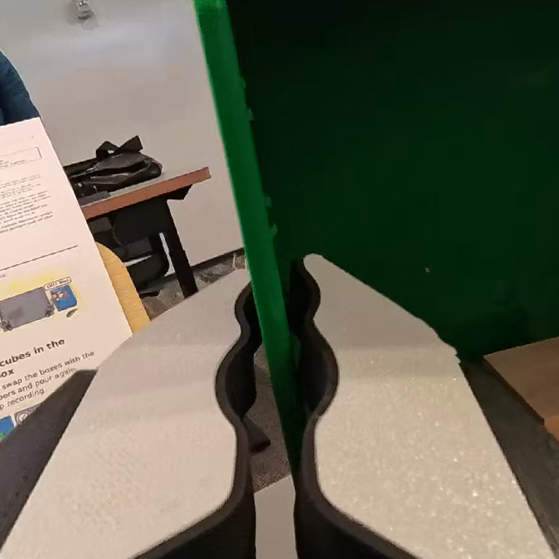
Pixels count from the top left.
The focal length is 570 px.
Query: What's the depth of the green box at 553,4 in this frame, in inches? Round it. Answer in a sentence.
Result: From the lens, the green box at 553,4 is about 7 inches away.
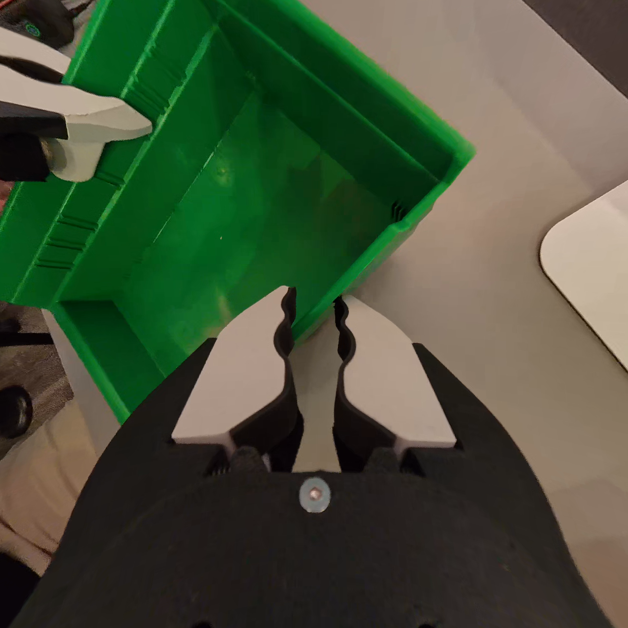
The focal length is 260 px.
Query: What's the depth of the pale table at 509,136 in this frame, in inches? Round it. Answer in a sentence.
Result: From the lens, the pale table at 509,136 is about 8 inches away.
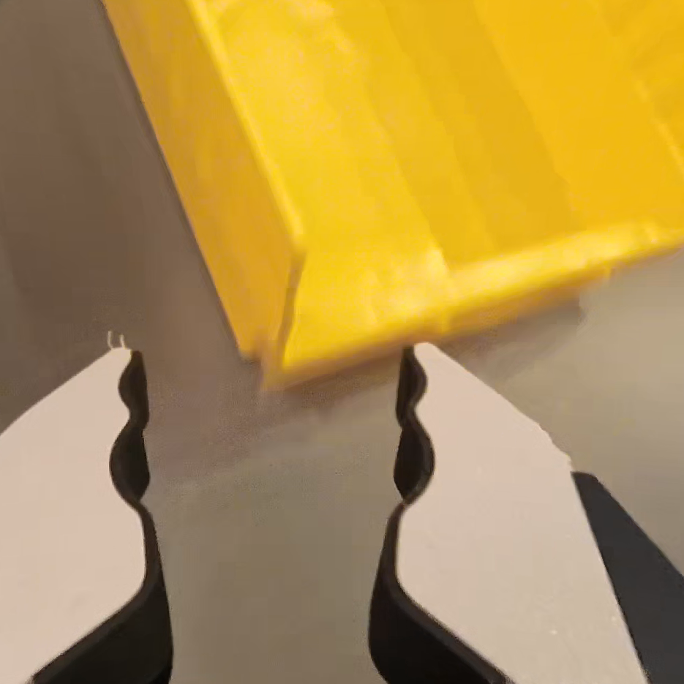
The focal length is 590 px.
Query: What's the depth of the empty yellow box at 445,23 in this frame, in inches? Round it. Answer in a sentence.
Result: From the lens, the empty yellow box at 445,23 is about 13 inches away.
